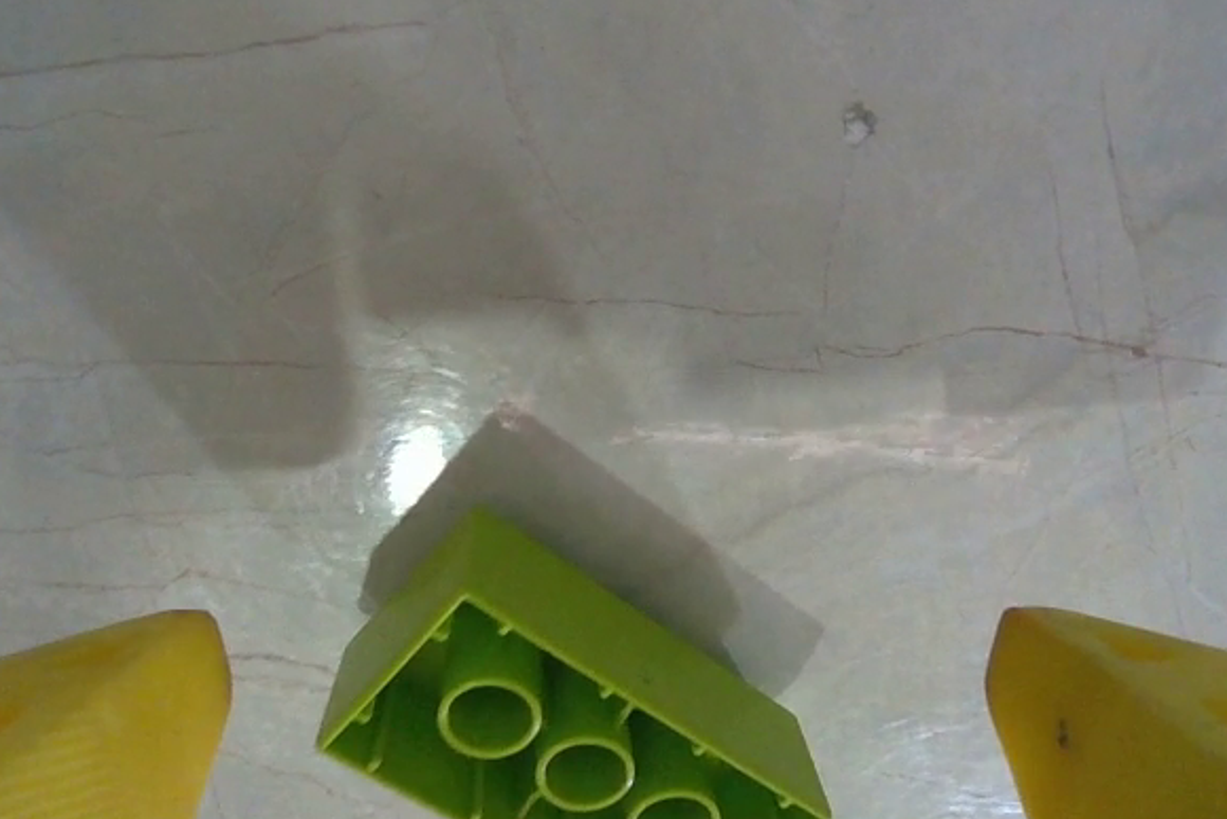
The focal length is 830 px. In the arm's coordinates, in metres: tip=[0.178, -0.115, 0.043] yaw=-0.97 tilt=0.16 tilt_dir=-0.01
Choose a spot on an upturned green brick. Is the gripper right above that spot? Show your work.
Upturned green brick: at (570, 701)
Spot straight below the gripper: (585, 520)
Offset right in the picture ≈ -0.004 m
Offset up in the picture ≈ -0.018 m
Picture right, in the arm's axes = (cos(yaw), sin(yaw)) = (cos(-0.97), sin(-0.97)) = (0.565, -0.825)
Picture up, in the arm's axes = (-sin(yaw), cos(yaw)) = (0.825, 0.565)
Move = offset right * picture right + offset up * picture up = -0.004 * (0.565, -0.825) + (-0.018) * (0.825, 0.565) = (-0.017, -0.007) m
New position = tip + move = (0.178, -0.115) + (-0.017, -0.007) = (0.161, -0.122) m
Length of the move = sqrt((-0.017)^2 + (-0.007)^2) = 0.018 m
Lined up (within 0.02 m)? 0.018 < 0.02, so yes
